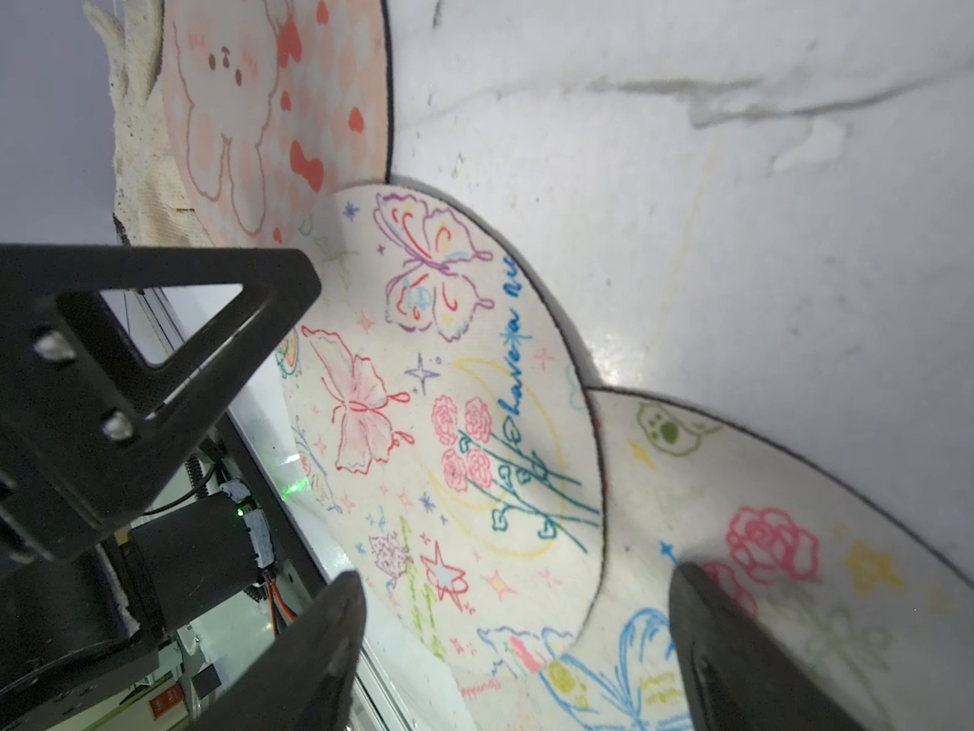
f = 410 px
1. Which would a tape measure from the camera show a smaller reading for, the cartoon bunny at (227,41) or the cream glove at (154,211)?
the cartoon bunny
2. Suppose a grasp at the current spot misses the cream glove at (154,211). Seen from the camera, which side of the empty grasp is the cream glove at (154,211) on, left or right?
left
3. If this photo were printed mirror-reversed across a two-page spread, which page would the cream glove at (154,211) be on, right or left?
right
